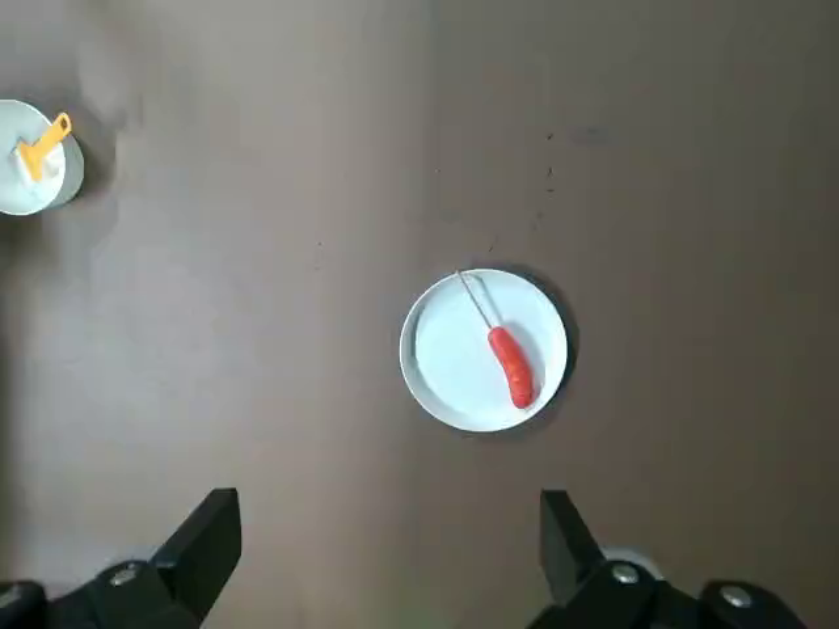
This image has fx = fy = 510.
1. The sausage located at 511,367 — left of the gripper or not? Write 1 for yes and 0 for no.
0
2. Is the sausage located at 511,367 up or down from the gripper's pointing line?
It's down in the gripper's frame.
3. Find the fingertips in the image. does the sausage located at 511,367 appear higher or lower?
In the image, the sausage located at 511,367 appears higher than the fingertips.
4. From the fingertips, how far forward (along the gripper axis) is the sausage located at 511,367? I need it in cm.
39.1 cm ahead.
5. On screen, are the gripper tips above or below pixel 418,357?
In the camera image, the gripper tips are below pixel 418,357.
